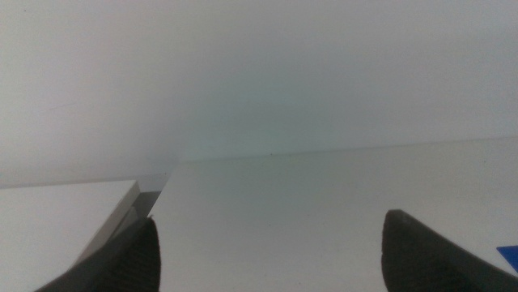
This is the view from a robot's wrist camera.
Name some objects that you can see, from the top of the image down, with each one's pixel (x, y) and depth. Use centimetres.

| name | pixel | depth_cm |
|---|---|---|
| white cabinet | [312, 221] | 46.3 |
| white cabinet | [44, 231] | 50.8 |

